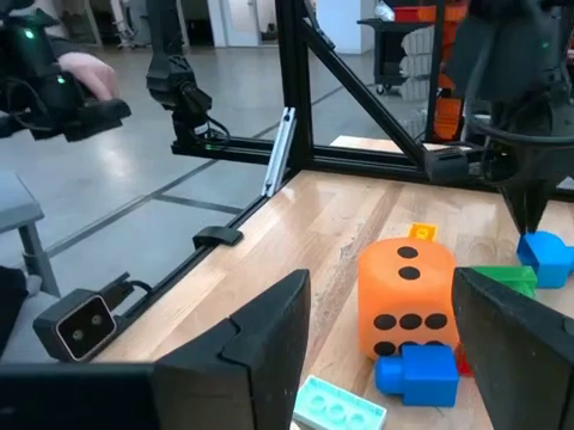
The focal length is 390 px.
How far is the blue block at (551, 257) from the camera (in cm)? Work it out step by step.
True span ≈ 5.4 cm
Endpoints: (531, 233), (567, 276)
Span in pixels = √((567 - 531)² + (276 - 233)²) = 56 px
Depth = focal length · true span / span in pixels = 390 · 5.4 / 56 = 37.6 cm
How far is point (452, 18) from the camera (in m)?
2.21
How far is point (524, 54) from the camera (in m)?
0.25
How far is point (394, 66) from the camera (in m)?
3.54
